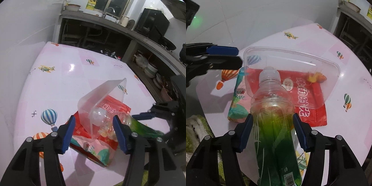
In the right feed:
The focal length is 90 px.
The red snack bag seen at (311,103) is at a depth of 18.0 cm.
The z-distance from the camera to the spot at (265,86) is 13.6 cm.
The distance from the camera to the green label seen at (273,118) is 10.4 cm.
The distance from the camera to the spot at (317,128) is 15.9 cm.
